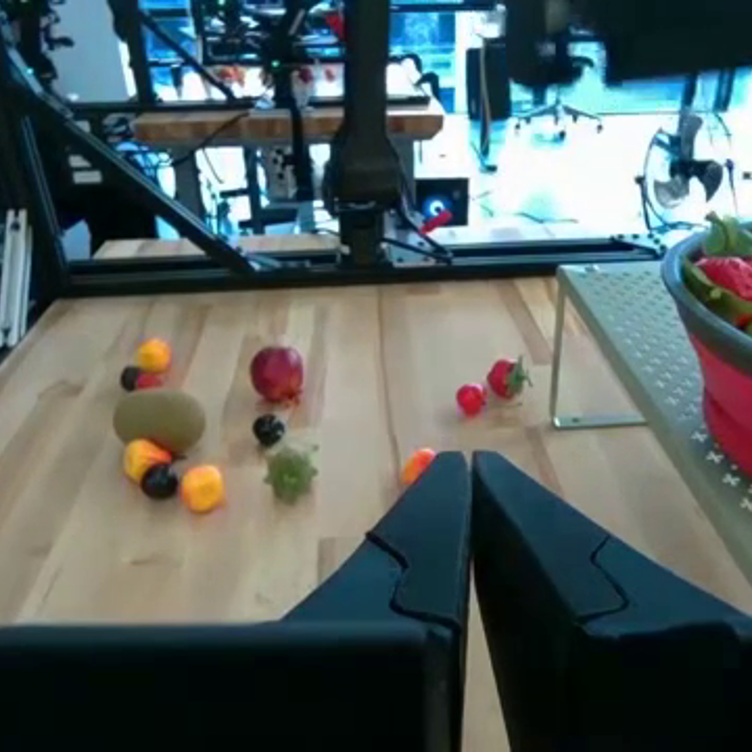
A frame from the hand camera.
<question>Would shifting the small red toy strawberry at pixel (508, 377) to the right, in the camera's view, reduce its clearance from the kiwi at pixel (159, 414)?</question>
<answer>no</answer>
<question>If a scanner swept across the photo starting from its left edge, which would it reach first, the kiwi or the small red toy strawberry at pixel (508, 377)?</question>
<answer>the kiwi</answer>
